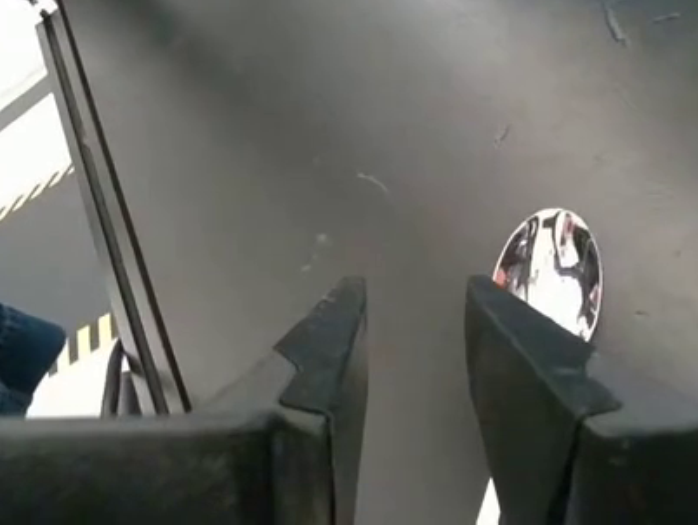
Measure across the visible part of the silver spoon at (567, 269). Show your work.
Physical size ≈ 3.5 cm
Edge pixels: (512, 233), (601, 291)
Size in the image = sqrt((601 - 512)^2 + (291 - 233)^2) = 106 px
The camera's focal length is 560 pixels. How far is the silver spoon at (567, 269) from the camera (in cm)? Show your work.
Distance from the camera = focal length * physical size / size in the image = 560 * 3.5 / 106 = 18.5 cm
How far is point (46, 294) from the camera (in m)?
1.395
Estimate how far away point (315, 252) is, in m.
0.232
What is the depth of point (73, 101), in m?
0.313
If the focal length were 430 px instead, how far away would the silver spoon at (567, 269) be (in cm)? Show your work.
Distance from the camera = focal length * physical size / size in the image = 430 * 3.5 / 106 = 14.2 cm
